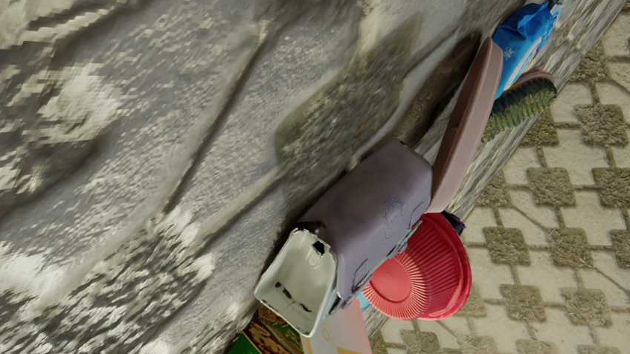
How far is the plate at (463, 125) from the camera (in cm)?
85.0
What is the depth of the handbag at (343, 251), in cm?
74.5
